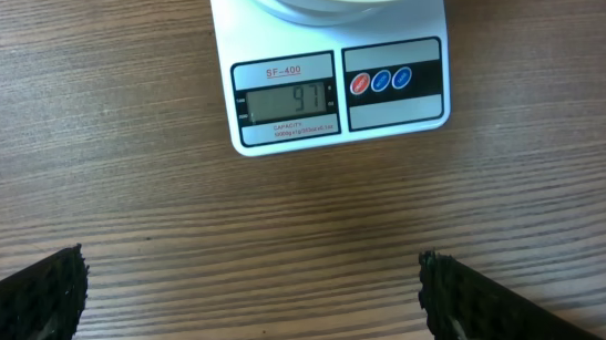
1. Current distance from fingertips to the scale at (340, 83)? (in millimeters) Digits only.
169
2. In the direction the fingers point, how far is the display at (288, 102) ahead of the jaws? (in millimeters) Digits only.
155
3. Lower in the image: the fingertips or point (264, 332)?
point (264, 332)
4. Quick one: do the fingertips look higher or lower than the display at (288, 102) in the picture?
lower
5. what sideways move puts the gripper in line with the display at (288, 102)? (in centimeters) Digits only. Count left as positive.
-1.8
